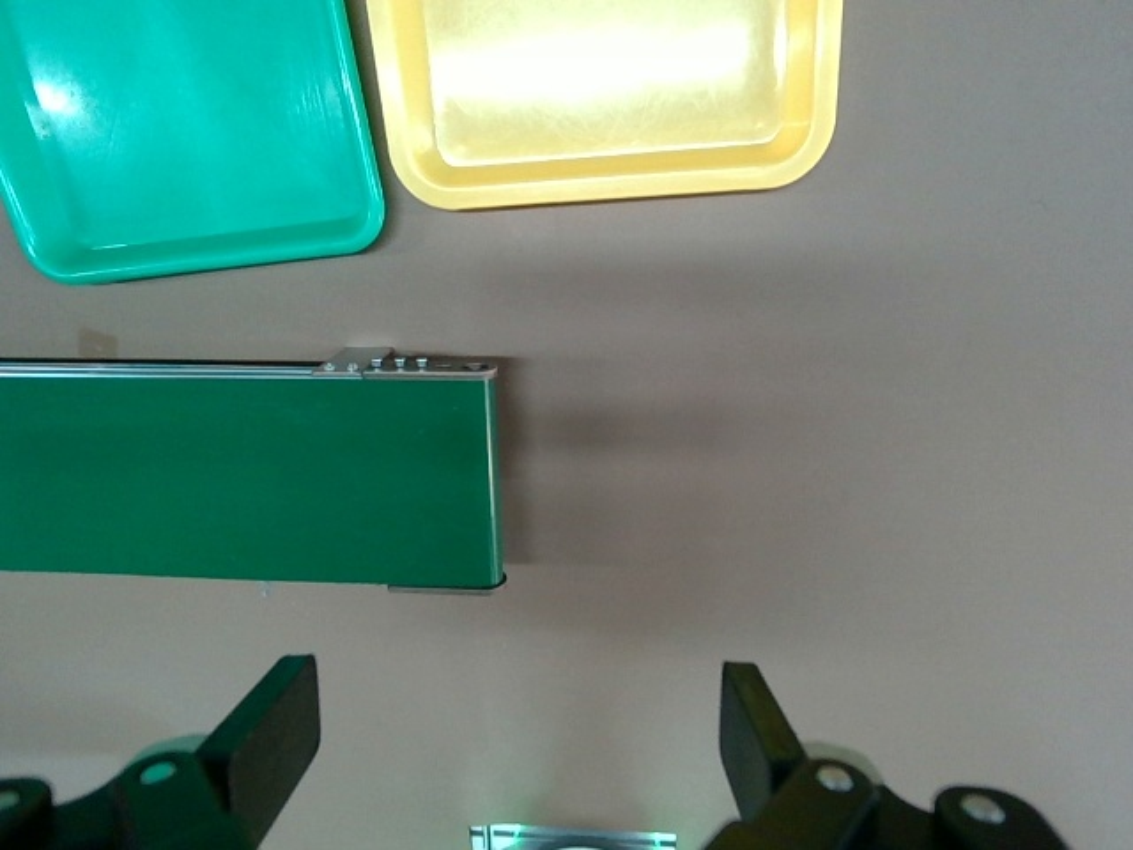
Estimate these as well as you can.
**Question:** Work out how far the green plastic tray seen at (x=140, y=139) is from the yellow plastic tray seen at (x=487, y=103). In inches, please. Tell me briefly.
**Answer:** Roughly 9.2 in.

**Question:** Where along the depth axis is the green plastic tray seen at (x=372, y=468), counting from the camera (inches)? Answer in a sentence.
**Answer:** That's 17.6 in.

